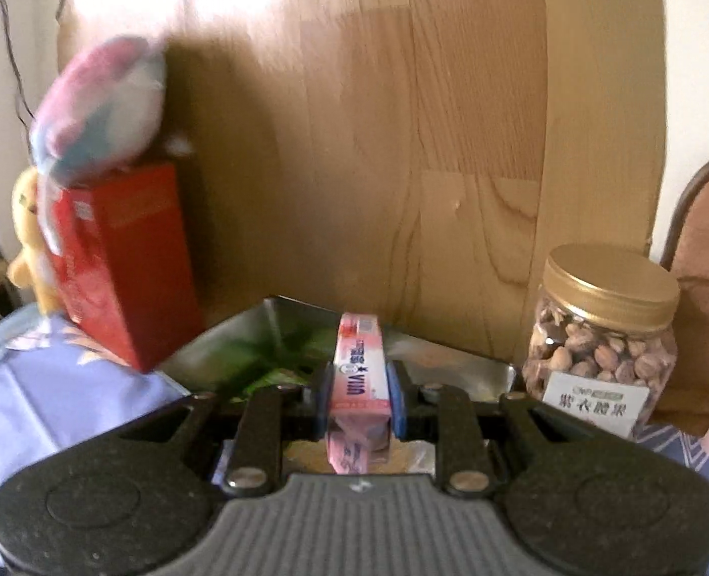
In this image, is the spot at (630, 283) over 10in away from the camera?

no

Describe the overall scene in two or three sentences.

A black gripper holds a small pink and white box above a shiny metal tray on a surface with a blue patterned cloth. A tall red box with a colorful wrapped object on top and a yellow plush toy are on the left, and a clear jar of nuts with a gold lid is on the right. A wood-grain panel stands behind them.

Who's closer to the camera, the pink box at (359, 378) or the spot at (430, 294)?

pink box at (359, 378)

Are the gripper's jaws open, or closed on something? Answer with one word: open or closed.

Closed

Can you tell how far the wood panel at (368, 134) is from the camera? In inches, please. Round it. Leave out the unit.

10

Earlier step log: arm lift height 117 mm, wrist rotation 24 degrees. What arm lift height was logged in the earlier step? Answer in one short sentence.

The logged arm lift height was 117 mm.

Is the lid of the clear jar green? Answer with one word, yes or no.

No

